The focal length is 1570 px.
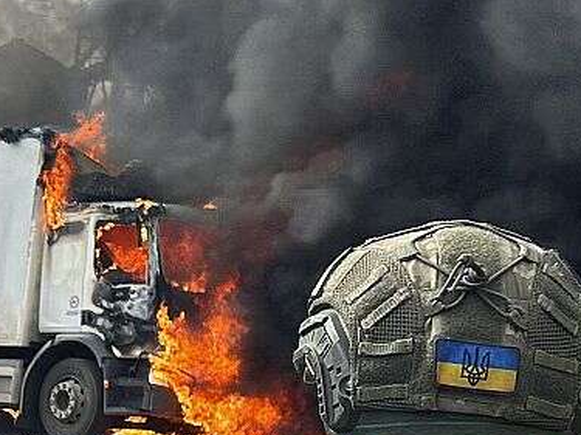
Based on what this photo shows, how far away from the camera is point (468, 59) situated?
718 inches

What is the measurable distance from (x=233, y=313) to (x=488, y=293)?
560 inches

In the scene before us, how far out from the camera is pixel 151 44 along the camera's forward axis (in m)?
21.3

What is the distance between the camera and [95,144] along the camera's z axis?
19.3m

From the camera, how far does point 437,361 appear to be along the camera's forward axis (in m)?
1.90

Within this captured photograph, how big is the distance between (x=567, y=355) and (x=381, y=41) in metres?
16.4

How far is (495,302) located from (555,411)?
0.50 ft

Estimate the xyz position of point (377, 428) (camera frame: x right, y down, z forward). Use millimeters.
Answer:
(106, 258, 1938)

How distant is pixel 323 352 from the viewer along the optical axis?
6.61 ft

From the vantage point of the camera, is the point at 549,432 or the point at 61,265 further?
the point at 61,265

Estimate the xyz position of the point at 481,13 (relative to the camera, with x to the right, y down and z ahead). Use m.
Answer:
(2.21, -2.38, 18.30)

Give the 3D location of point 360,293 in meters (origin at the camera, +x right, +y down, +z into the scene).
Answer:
(0.09, 0.10, 1.98)

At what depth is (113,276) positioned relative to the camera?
16.0 meters

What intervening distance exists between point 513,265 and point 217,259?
14544 millimetres

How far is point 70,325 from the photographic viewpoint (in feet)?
53.0

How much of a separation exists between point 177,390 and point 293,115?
397 cm

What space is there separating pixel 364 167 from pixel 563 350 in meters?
15.5

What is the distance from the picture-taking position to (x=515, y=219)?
55.3 feet

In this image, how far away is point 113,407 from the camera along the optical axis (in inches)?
617
